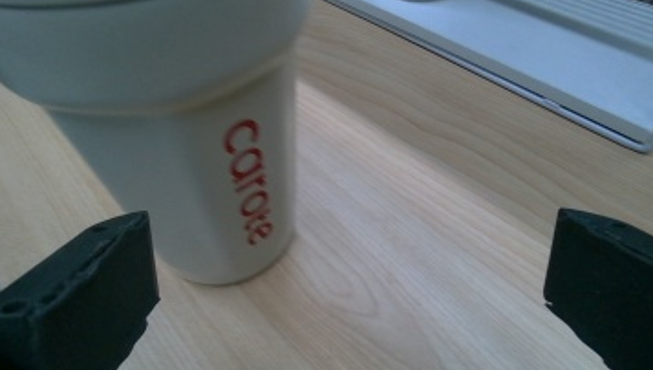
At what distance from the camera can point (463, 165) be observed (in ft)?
0.750

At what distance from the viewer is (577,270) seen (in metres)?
0.076

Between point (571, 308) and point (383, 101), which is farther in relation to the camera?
point (383, 101)

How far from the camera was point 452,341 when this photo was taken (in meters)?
0.165

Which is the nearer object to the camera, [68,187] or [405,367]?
[405,367]

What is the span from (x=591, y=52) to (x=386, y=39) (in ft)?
0.461

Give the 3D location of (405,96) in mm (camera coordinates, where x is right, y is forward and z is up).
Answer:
(52, 269, 59)

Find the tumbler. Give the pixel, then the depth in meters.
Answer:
(181,138), 0.103 meters

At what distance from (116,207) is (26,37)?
14.9 centimetres

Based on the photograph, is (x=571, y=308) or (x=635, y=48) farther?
(x=635, y=48)

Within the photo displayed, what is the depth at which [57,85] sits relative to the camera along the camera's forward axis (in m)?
0.081

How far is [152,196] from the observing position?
4.84 inches

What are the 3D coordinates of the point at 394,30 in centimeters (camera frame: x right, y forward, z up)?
(5.3, 31.7, 12.2)

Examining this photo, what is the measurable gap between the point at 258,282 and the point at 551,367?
0.412ft

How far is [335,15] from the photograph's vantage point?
1.109ft

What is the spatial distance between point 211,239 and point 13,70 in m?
0.082

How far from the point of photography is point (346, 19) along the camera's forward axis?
33.5 cm

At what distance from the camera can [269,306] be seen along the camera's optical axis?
0.173 meters
